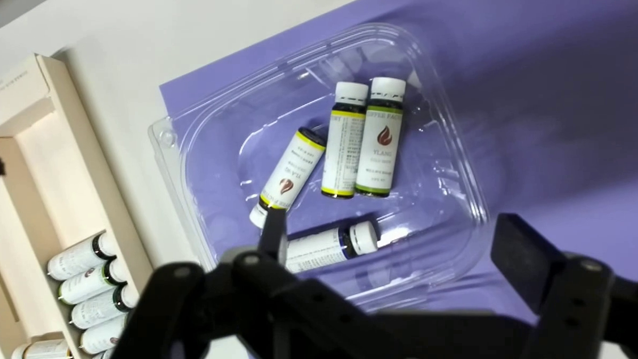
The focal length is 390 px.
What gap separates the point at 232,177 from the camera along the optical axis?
0.312 m

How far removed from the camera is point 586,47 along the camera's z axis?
0.243 m

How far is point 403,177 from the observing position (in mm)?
278

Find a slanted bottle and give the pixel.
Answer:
(293, 170)

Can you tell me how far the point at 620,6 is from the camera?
0.776ft

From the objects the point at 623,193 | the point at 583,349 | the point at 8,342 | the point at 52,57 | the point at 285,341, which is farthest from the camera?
the point at 8,342

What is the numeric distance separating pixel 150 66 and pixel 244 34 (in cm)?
8.6

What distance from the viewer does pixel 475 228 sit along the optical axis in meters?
0.268

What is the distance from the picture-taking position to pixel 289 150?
0.896 feet

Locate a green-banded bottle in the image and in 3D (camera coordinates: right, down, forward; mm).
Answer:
(381, 142), at (41, -24, 257)

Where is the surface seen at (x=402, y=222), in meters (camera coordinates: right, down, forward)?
(0.060, 0.031, 0.281)

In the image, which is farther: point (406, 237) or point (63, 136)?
point (63, 136)

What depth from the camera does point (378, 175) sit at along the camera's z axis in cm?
26.1

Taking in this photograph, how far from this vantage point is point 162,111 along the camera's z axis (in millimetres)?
321

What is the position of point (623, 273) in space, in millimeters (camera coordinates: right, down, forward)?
(193, 60, 248)

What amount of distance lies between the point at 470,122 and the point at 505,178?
1.74 inches

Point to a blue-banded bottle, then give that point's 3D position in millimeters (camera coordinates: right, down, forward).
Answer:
(322, 248), at (3, 49, 278)

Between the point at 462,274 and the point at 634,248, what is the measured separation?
0.104m

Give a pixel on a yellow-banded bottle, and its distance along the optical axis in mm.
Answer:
(344,142), 263 mm

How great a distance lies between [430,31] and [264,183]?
162 millimetres

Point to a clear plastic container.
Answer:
[458, 142]
